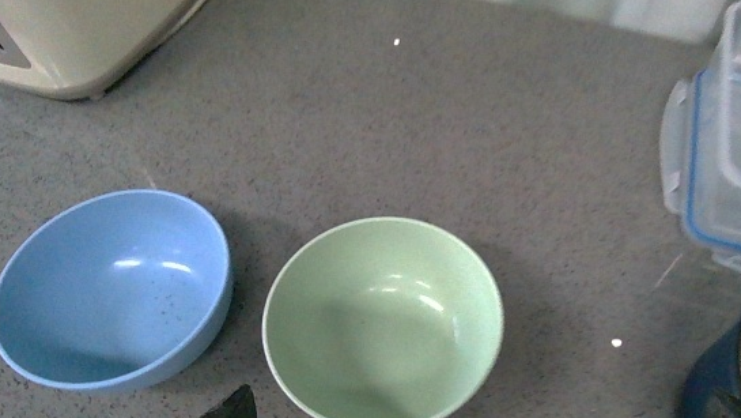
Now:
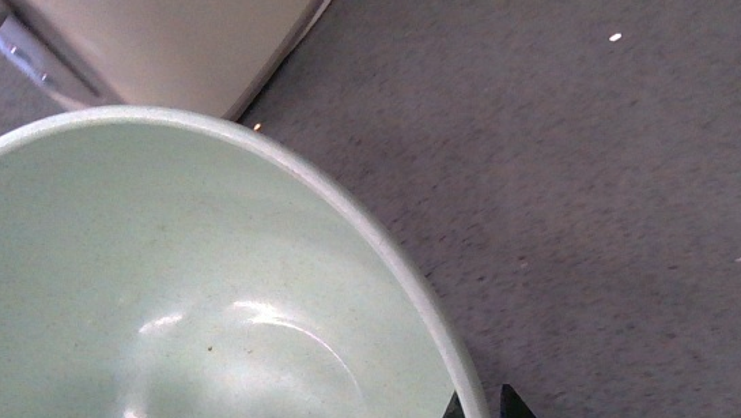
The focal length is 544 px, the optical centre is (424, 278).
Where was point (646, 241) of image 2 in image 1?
[402, 158]
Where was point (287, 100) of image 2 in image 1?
[157, 73]
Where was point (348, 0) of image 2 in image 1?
[210, 12]
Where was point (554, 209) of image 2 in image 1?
[343, 140]
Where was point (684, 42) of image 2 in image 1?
[440, 46]
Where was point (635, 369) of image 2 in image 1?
hidden
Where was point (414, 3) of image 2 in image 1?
[259, 16]
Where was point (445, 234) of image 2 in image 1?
[266, 156]
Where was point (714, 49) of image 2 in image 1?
[459, 51]
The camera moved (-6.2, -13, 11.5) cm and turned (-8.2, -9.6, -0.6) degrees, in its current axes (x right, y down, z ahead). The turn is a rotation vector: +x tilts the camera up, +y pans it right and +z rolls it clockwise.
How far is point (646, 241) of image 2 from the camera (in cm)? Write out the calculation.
Same point in image 1: (402, 158)
Lens distortion: small
With the camera's turn undone = (402, 158) rotated by (8.2, 9.6, 0.6) degrees = (496, 72)
Shift in y = 72 - 241 = -169 px
Pixels from centre = 72 - 278 = -206 px
Depth = (focal length * move down - pixels from centre * move ahead) / shift = (544 * (-13) - (-206) * 11.5) / (-169) = (-7072 - (-2369)) / (-169) = -4703 / (-169) = 27.8 cm
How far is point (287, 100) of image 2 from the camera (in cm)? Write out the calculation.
Same point in image 1: (157, 73)
Lens distortion: small
With the camera's turn undone = (157, 73) rotated by (8.2, 9.6, 0.6) degrees = (252, -7)
Shift in y = -7 - 100 = -107 px
Pixels from centre = -7 - 278 = -285 px
Depth = (focal length * move down - pixels from centre * move ahead) / shift = (544 * (-13) - (-285) * 11.5) / (-107) = (-7072 - (-3277.5)) / (-107) = -3794.5 / (-107) = 35.5 cm
